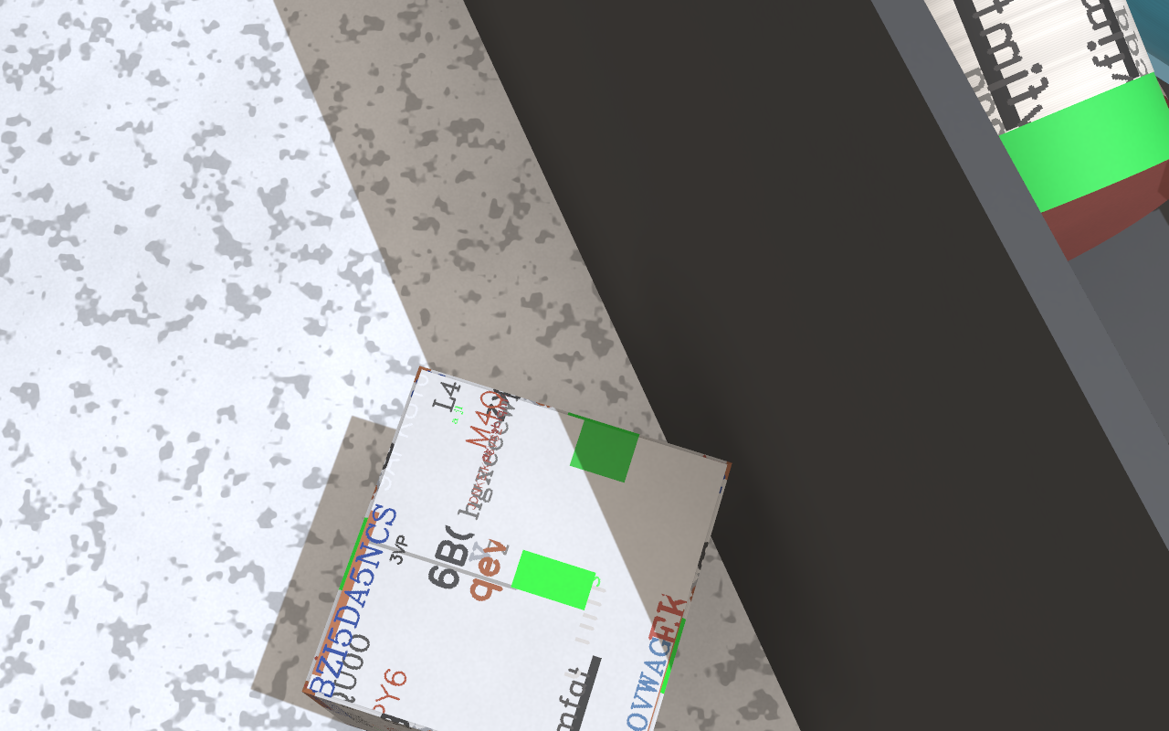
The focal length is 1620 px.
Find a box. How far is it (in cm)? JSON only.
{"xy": [516, 571], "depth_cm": 29.8}
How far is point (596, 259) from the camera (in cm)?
37.7
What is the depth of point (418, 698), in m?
0.291
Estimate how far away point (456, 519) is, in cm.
30.1
